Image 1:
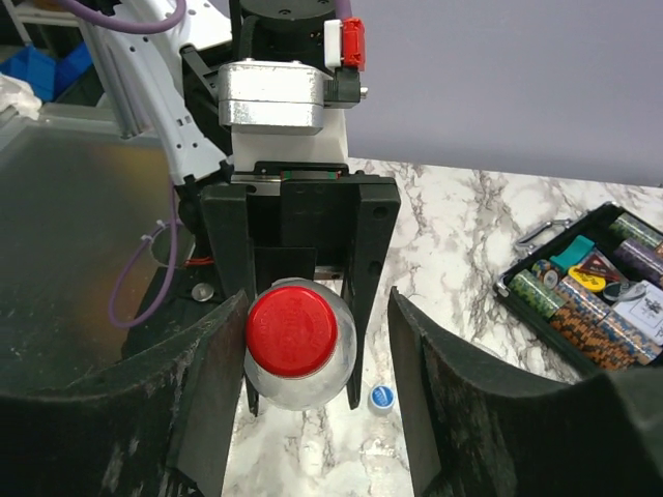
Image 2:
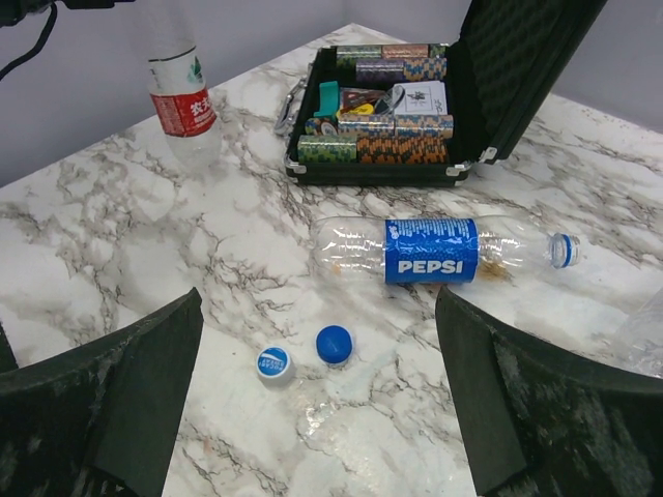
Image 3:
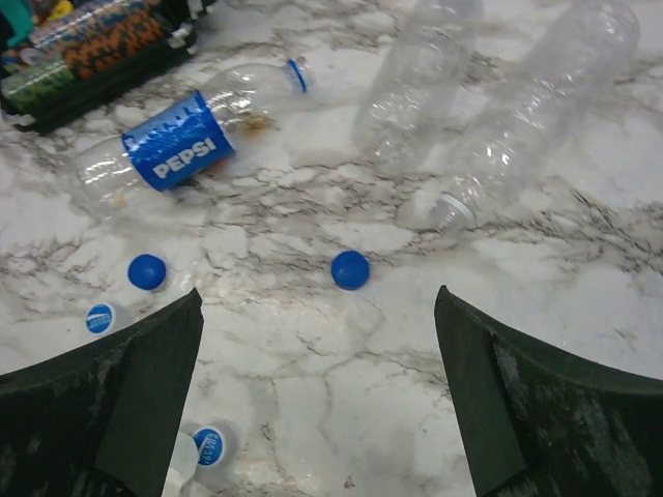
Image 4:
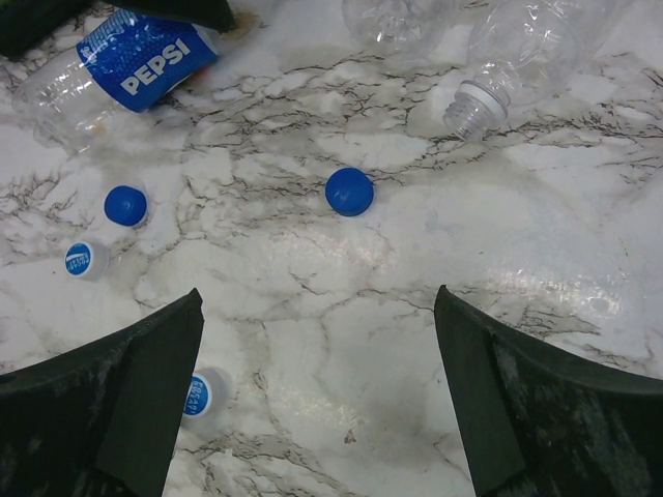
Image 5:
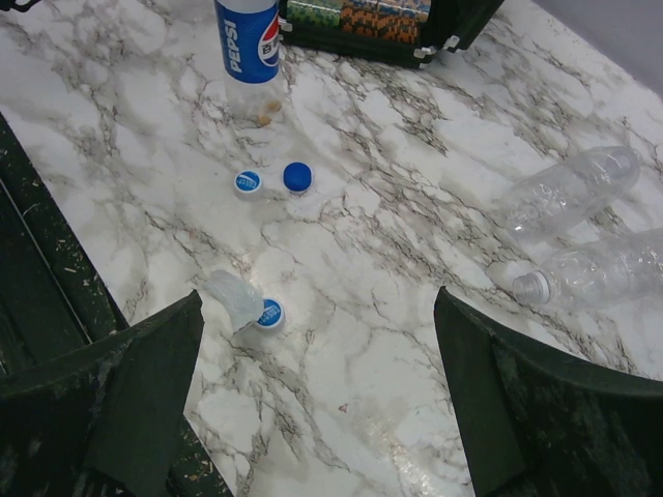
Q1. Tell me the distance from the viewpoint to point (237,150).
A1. approx. 451 millimeters

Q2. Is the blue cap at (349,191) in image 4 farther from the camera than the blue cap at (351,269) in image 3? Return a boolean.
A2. false

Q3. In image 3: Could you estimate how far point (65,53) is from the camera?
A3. approx. 392 millimeters

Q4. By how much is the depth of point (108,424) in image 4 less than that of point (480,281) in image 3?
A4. 224 millimeters

